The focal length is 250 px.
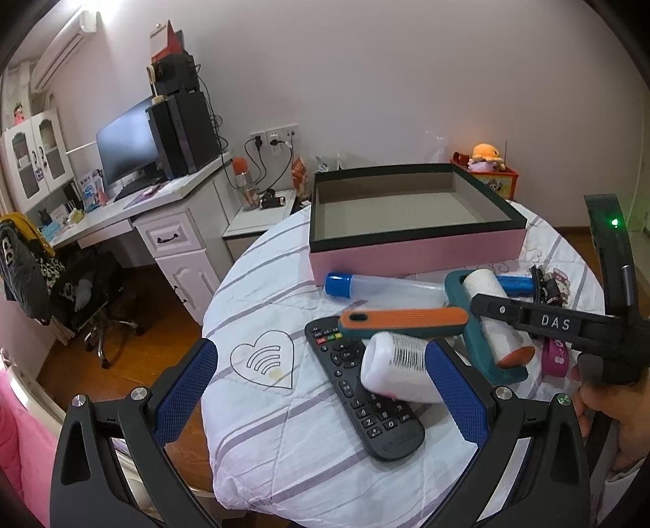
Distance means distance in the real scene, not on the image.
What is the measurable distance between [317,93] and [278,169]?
0.44 m

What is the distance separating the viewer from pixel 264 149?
3.741 feet

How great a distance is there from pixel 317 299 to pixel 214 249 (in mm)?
831

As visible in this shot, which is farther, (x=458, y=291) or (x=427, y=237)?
(x=427, y=237)

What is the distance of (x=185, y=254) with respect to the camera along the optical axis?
2.983 ft

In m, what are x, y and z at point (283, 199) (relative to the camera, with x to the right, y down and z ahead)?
(-0.162, -0.316, 1.125)

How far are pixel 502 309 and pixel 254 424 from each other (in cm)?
21.6

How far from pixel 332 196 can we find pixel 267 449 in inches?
16.01

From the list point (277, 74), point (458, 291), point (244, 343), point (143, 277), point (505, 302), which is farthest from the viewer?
point (143, 277)

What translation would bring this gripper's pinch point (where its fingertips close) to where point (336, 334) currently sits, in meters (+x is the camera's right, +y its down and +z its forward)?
(0.016, 0.026, 0.089)

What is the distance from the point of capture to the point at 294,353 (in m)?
0.22

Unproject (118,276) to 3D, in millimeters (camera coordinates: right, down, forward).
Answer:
(-1207, 54, 1153)

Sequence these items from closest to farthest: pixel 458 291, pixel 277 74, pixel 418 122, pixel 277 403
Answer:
pixel 277 403 → pixel 458 291 → pixel 277 74 → pixel 418 122

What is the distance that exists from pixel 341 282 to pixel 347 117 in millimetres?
1062

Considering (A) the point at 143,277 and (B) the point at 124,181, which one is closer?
(B) the point at 124,181

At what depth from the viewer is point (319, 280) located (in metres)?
0.28

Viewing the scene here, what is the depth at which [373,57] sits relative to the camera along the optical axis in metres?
0.82

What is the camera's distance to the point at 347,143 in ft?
3.64

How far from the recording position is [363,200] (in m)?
0.44

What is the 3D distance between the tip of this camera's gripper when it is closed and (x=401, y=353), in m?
0.06

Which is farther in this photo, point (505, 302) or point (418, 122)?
point (418, 122)

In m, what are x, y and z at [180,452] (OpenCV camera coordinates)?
(-0.554, 0.744, 0.681)

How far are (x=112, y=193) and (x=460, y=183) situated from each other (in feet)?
6.26

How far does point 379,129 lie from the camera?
3.425 ft

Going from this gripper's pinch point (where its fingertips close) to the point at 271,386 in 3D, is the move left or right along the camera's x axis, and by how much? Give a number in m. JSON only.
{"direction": "left", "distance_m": 0.040}

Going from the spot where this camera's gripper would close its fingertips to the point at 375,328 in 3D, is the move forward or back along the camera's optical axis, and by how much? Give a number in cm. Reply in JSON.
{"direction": "forward", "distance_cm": 5.4}

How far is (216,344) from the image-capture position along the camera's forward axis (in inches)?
9.38
